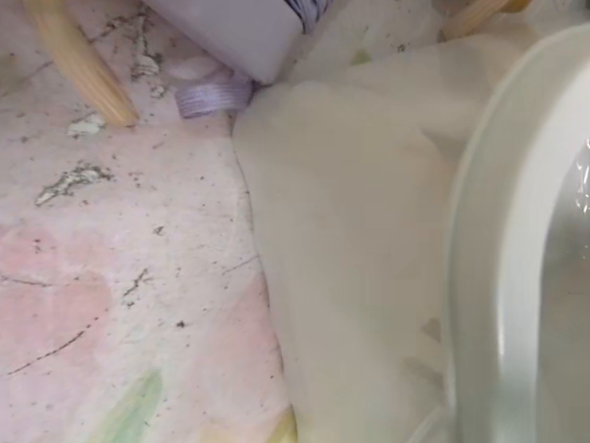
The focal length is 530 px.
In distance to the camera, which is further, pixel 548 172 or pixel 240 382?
pixel 240 382

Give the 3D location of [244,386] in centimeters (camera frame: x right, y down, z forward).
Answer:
(-1.8, 6.5, 24.0)

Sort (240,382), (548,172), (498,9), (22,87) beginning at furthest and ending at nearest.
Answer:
1. (240,382)
2. (498,9)
3. (22,87)
4. (548,172)

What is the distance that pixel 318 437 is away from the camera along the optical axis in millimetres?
220

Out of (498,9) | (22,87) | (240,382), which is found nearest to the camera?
(22,87)

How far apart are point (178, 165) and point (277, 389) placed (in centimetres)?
10.4

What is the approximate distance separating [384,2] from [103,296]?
15.1 centimetres

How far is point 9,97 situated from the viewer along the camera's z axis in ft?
0.577

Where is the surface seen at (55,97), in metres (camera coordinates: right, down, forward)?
(-0.067, -0.035, 0.181)

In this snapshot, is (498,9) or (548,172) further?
(498,9)

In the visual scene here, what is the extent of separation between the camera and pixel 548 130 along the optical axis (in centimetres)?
7.0

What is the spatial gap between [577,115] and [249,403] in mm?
201

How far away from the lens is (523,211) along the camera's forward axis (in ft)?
0.231

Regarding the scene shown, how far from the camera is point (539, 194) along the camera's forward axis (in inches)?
2.80

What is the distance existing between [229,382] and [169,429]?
2.6 cm

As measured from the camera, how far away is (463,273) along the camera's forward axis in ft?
0.250

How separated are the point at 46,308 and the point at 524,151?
0.550 ft

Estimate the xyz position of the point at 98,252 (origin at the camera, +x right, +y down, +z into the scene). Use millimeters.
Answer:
(-60, 9, 198)

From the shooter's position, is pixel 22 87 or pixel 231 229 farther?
pixel 231 229

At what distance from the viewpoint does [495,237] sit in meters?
0.071

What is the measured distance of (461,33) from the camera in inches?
8.74

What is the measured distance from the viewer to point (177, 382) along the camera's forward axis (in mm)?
223

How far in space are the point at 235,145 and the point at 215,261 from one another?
0.141ft
